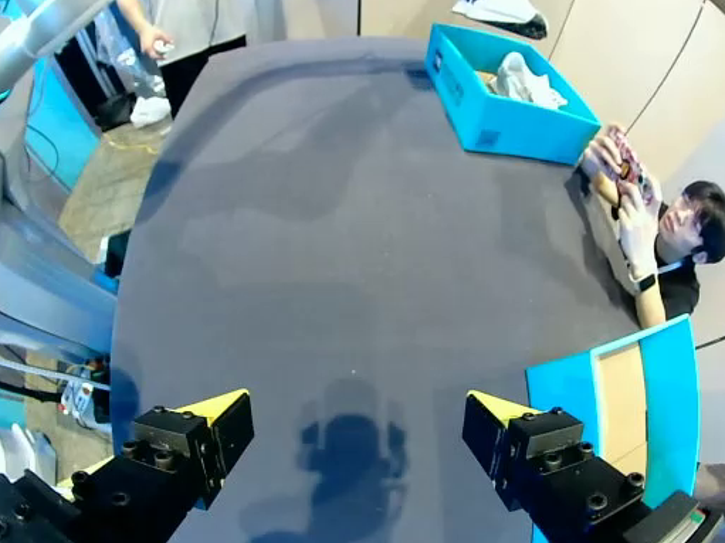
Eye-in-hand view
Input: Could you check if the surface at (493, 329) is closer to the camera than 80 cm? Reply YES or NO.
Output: YES.
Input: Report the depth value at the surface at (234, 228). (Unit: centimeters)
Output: 44.1 cm.
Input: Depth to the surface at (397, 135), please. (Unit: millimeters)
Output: 534 mm.
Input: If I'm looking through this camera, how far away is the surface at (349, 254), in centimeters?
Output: 42.9 cm.
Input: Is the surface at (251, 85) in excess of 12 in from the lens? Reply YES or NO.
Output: YES.
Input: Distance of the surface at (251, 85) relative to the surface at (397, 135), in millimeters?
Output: 411 mm.
